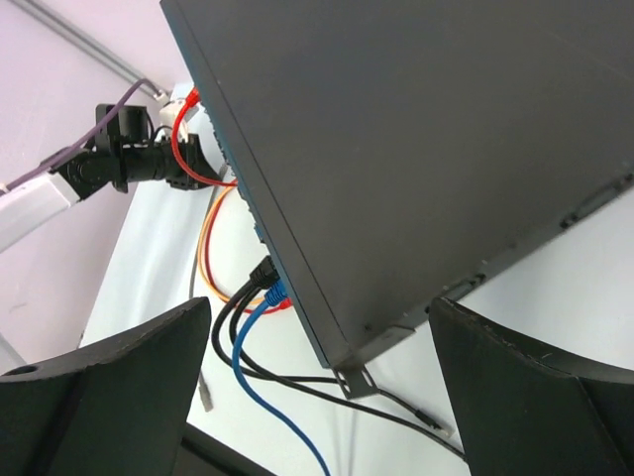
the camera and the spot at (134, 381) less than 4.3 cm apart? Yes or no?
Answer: no
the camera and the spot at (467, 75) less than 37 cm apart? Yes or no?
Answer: yes
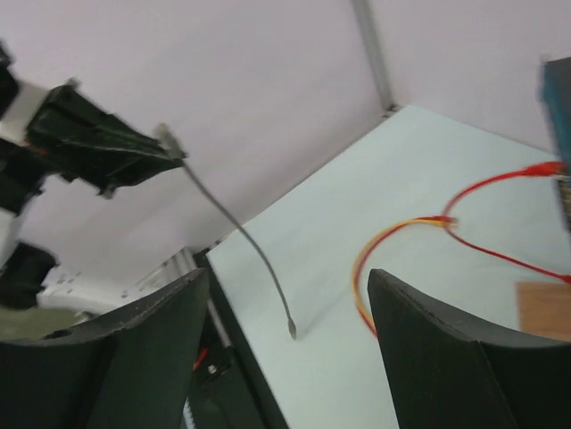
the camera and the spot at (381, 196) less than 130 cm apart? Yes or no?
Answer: yes
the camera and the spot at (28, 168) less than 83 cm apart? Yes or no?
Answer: yes
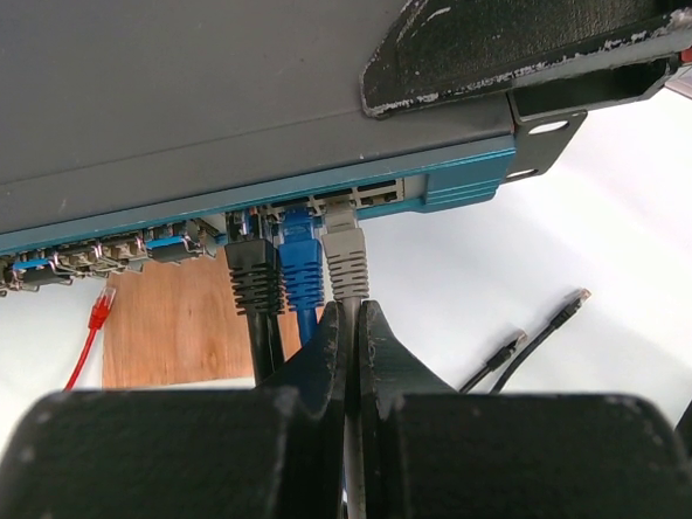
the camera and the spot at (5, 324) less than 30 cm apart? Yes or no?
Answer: no
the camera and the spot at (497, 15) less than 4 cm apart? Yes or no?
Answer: no
